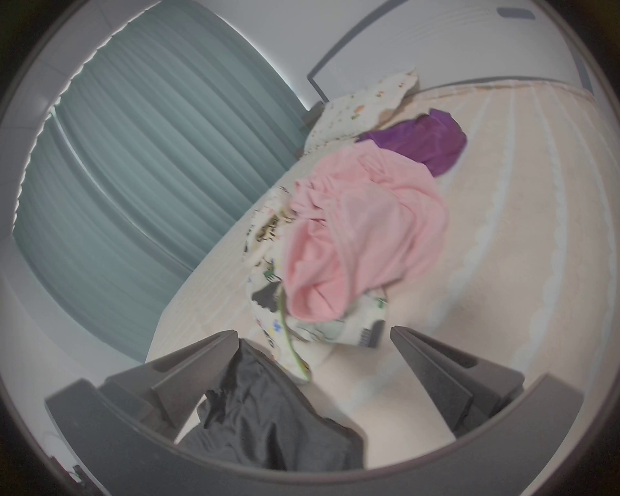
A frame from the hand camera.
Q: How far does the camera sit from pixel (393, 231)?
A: 13.5 cm
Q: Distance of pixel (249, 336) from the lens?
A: 22.4 cm
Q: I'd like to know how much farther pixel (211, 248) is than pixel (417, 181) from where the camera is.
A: 113.1 cm
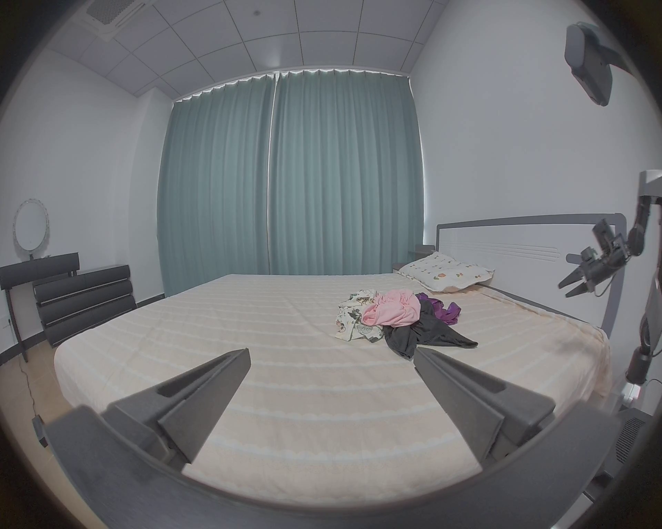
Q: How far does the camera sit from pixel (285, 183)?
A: 175.8 cm
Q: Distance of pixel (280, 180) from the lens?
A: 175.2 cm
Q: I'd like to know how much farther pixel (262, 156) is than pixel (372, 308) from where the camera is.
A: 110.7 cm
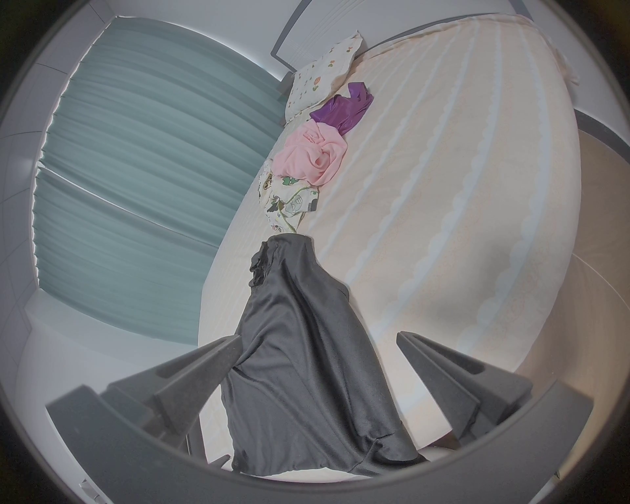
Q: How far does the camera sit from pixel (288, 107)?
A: 94.7 cm
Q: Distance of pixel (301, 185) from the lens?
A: 36.1 cm
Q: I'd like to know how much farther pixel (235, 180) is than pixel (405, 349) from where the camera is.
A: 134.3 cm
